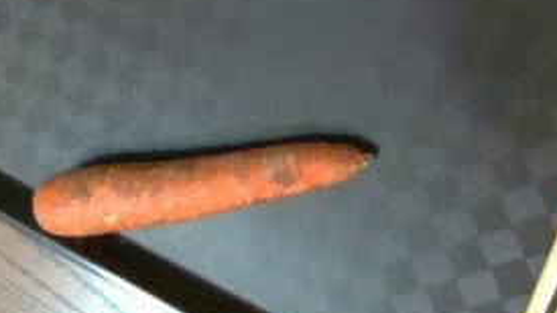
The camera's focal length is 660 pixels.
**In three-dimensional space, how far apart are the carrot at (x=206, y=183) and pixel (x=470, y=104)?
(A) 194 mm (B) 100 mm**
B

**Calculate the distance from pixel (x=76, y=120) to pixel (x=190, y=305).
(A) 24 mm (B) 48 mm (C) 94 mm**
C

**what is distance of the carrot at (x=206, y=183) to the camera
(A) 164 mm (B) 249 mm**
B

**Please verify whether the lens is less than 200 mm from pixel (x=476, y=3).
(A) No (B) Yes**
A

**What's the distance to pixel (x=190, y=305) from the camera position?
(A) 758 mm (B) 164 mm (C) 455 mm (D) 273 mm**
D

**Checking: how far is pixel (x=476, y=3) from pixel (x=336, y=122)?
(A) 65 mm (B) 44 mm (C) 29 mm**
A

**How far does the camera sit from pixel (x=76, y=120)?
(A) 281 mm (B) 428 mm (C) 120 mm (D) 184 mm**
A

**Camera-to-pixel (x=21, y=100) range?
(A) 2976 mm (B) 622 mm (C) 285 mm (D) 1361 mm**
C

